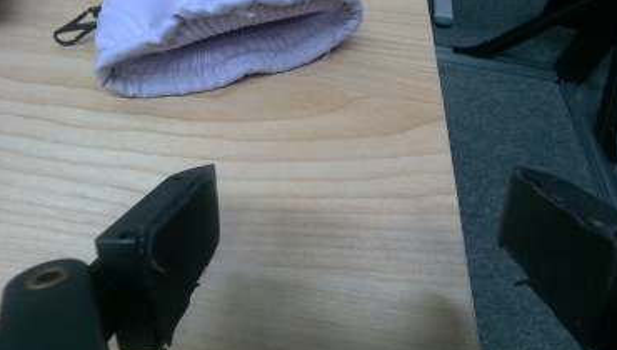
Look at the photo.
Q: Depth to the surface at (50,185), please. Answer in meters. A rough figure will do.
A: ~0.13 meters
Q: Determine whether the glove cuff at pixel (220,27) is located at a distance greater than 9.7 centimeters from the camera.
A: Yes
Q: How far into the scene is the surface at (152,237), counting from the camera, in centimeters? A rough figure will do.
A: ~7 centimeters
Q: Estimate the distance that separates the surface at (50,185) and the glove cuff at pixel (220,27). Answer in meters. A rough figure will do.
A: ~0.09 meters
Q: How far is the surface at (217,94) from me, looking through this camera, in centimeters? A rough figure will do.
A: ~16 centimeters
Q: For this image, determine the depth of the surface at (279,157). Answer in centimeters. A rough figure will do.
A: ~14 centimeters
